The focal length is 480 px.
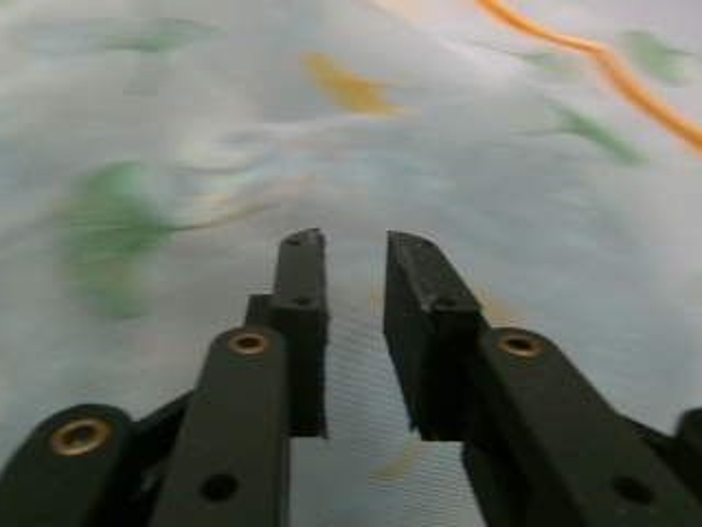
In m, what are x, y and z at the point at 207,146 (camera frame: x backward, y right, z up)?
(-0.215, -0.067, 0.054)

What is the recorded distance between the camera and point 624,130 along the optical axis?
11.22 inches

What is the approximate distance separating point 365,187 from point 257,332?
151mm

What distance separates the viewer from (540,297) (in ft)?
0.670

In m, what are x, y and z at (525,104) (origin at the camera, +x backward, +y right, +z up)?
(-0.279, 0.098, 0.090)

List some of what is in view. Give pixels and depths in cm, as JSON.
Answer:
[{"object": "blurred bag", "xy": [174, 165], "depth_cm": 20.5}]

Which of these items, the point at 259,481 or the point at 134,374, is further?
the point at 134,374

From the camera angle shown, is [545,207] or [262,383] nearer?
[262,383]

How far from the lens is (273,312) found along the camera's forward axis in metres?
0.079

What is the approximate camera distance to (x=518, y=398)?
63mm

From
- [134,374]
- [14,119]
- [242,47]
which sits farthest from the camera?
[242,47]

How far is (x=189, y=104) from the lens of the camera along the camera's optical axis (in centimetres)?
22.9

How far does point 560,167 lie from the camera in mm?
253

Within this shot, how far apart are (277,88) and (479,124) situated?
0.355ft

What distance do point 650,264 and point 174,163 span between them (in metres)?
0.220

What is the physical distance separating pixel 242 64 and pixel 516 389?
0.240 m

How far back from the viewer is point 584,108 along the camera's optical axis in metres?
0.289

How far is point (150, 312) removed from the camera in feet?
0.546
